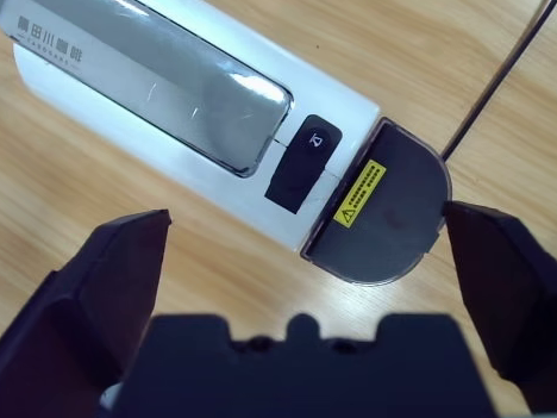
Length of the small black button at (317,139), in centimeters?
4.7 centimeters
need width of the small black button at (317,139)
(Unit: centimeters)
2.1 centimeters
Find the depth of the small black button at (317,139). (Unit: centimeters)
17.4 centimeters
